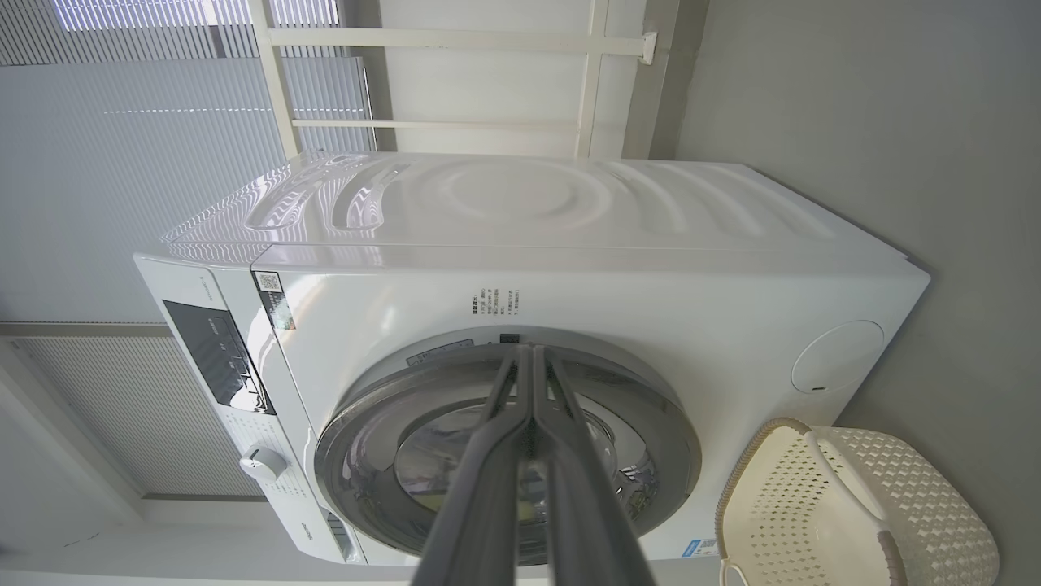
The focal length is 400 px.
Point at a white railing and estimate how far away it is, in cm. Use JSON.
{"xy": [590, 43], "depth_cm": 93.1}
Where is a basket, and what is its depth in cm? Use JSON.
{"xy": [818, 526], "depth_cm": 54.1}
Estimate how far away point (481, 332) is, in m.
0.402
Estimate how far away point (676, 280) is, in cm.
37.0
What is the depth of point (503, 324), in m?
0.394
